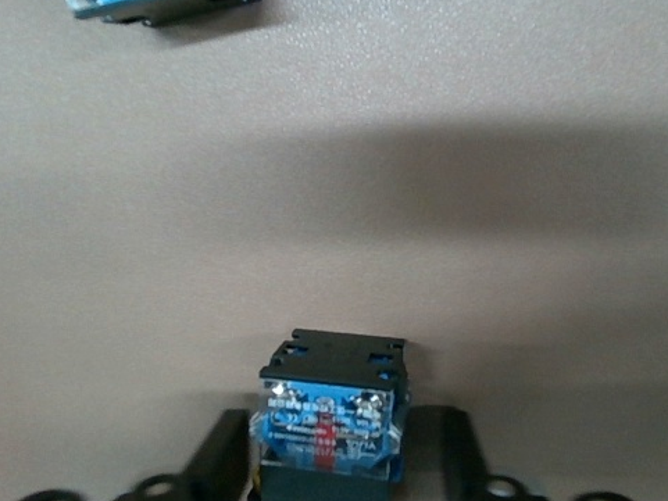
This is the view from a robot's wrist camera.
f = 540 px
How far away does the surface at (168, 175) sit from the point where this was shot? Answer in cm. -> 15.1
Would the surface at (139, 367) be farther from the viewpoint than the surface at (631, 239)? (yes/no) -> Yes
If you measured straight from the surface at (593, 308) to the surface at (6, 126) with a ruler, what would you get? Answer in cm. -> 16.9
How far away does the surface at (211, 498) sit from the point where this was shot? Answer in cm. -> 13.1
From the camera, how far is the surface at (6, 126)? Answer in cm. -> 15.8
Please report the distance between the lens and the surface at (245, 228). Answer in cm. -> 15.1
